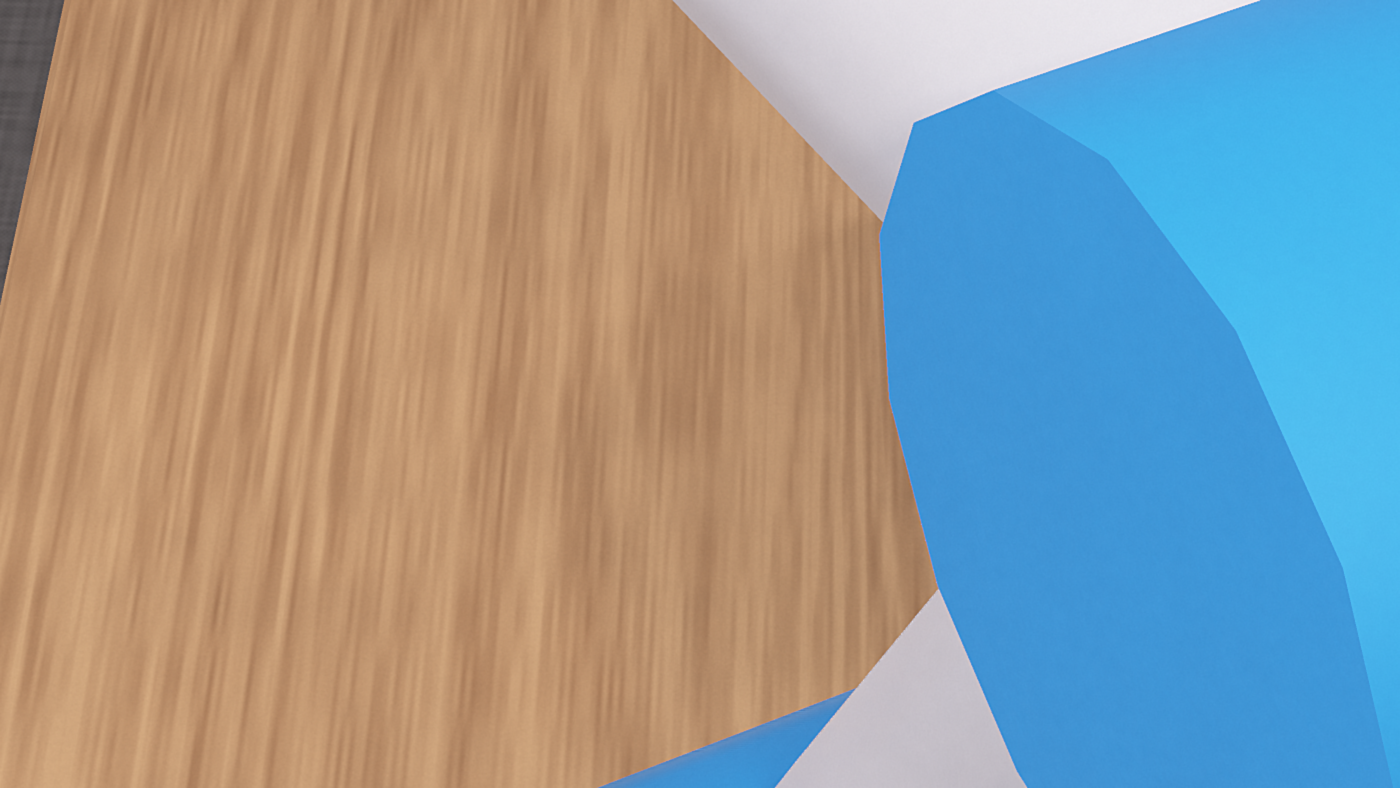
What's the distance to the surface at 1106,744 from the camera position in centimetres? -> 24.9
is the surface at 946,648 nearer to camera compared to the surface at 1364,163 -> no
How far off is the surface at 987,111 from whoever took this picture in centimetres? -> 23.2
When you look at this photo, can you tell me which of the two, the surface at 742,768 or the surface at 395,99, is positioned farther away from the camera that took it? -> surface at 395,99
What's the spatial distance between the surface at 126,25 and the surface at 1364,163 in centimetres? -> 57.5
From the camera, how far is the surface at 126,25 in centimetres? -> 76.6
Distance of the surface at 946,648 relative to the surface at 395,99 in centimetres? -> 45.2
